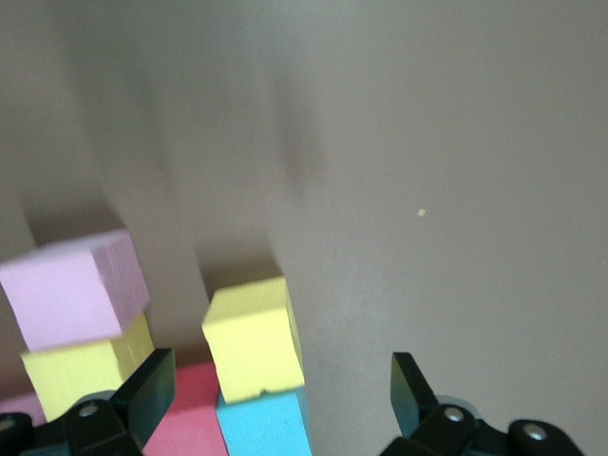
Tell me the distance from the camera to the point at (265,335). (Unit: cm) Reply in plain English.
=> Depth: 24.2 centimetres.
Tell me the distance from the camera to the point at (104,83). (Unit: cm) Reply in plain English.
=> Depth: 26.0 centimetres.
Tell me the distance from the camera to the point at (133,212). (Unit: cm) Reply in plain English.
=> Depth: 28.2 centimetres.
Tell me the distance from the camera to the point at (143,23). (Unit: cm) Reply in plain English.
=> Depth: 25.3 centimetres.
Tell me the distance from the camera to the point at (331,375). (Unit: cm) Reply in plain English.
=> Depth: 32.5 centimetres.
Tell me the distance from the camera to the point at (57,212). (Unit: cm) Reply in plain English.
=> Depth: 27.8 centimetres.
what depth is the point at (226,411) at
(Unit: cm) Reply in plain English.
=> Close to 24.7 centimetres.
